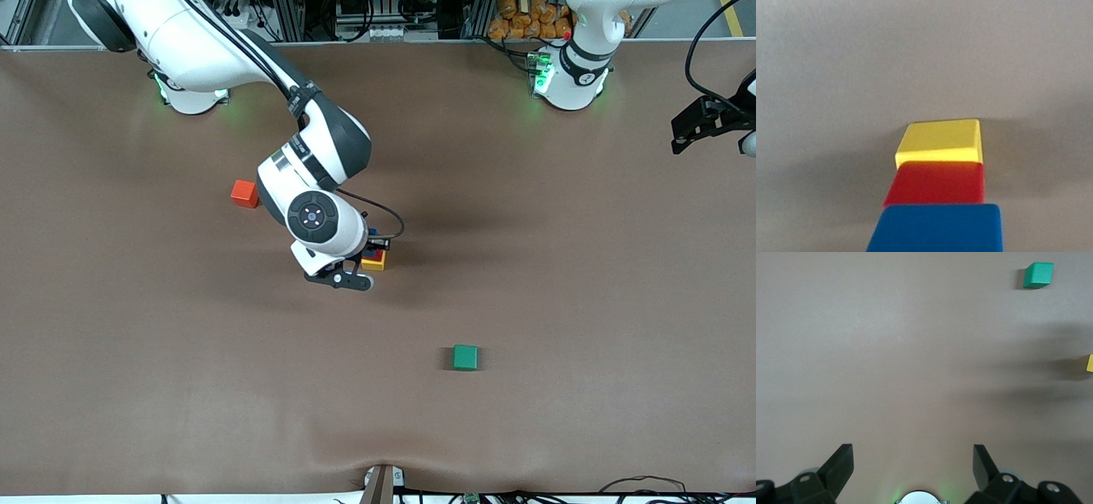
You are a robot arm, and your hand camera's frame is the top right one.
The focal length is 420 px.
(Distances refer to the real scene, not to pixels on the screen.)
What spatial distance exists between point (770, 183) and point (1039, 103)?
21.2 centimetres

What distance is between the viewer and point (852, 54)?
28.4 cm

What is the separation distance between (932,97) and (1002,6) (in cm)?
7.5

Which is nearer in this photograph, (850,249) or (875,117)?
(875,117)

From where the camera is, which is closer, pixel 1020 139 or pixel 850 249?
pixel 1020 139

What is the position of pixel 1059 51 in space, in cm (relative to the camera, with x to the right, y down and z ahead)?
(8.6, -4.7, 26.2)

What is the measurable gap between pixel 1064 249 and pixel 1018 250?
0.04 meters

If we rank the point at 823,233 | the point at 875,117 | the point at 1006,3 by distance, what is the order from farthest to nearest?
the point at 823,233, the point at 875,117, the point at 1006,3

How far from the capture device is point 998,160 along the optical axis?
0.977ft

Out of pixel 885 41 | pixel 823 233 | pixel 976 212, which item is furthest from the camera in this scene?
pixel 823 233

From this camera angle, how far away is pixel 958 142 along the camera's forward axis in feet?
0.85

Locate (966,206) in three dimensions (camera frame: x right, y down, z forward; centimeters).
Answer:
(1.7, 3.3, 17.2)

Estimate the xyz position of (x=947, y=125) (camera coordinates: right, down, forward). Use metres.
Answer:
(0.016, -0.001, 0.286)

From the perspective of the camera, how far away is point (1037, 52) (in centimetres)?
26.5

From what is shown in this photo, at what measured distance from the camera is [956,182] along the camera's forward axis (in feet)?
0.74

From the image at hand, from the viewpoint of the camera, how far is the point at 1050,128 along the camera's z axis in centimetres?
28.2

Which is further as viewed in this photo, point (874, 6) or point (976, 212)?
point (874, 6)

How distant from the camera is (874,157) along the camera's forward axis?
12.28 inches

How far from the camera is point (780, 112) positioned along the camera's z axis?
0.31 m

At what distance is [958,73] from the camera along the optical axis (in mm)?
278

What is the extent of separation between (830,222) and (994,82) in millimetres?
172

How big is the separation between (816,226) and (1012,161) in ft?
0.54

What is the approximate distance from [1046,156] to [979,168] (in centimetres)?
7.5
